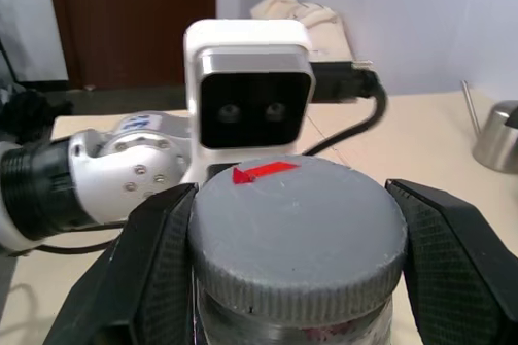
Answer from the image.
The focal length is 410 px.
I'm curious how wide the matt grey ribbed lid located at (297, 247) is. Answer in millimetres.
Roughly 44 mm.
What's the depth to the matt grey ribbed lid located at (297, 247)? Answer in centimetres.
Roughly 8 cm.
